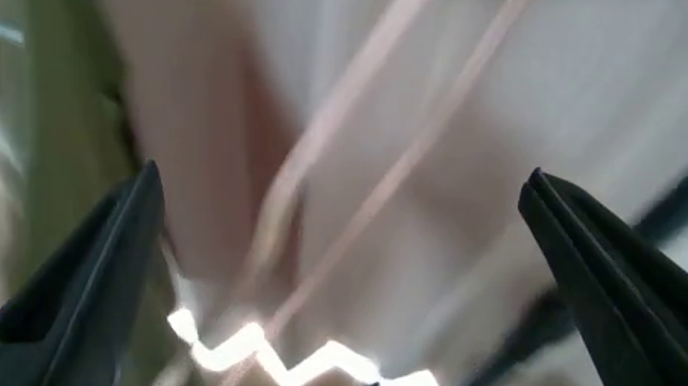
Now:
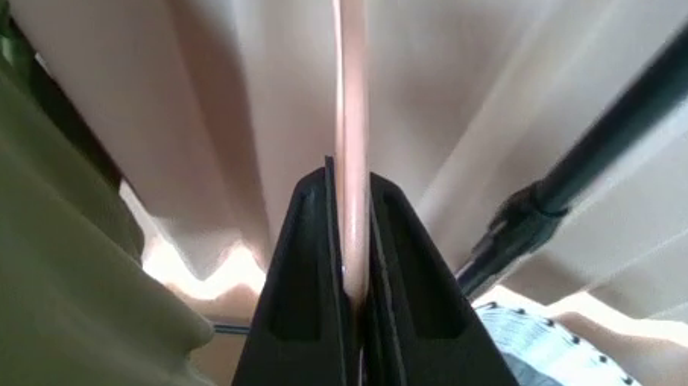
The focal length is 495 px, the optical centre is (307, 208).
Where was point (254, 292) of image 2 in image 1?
[270, 375]
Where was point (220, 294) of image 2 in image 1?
[229, 367]
